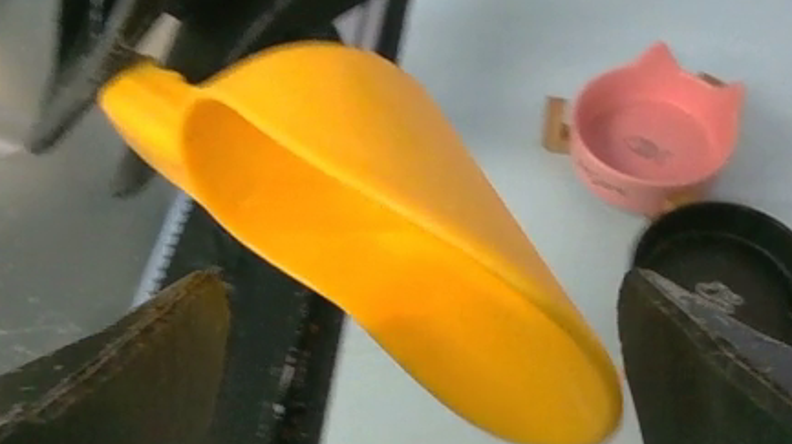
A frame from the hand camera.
Teleop here, how wide is the pink pet bowl so I can set the jaws? -> 125mm
Please compare the black round dish and the yellow scoop and say which is nearer to the camera. -> the yellow scoop
The pink pet bowl — depth? -> 649mm
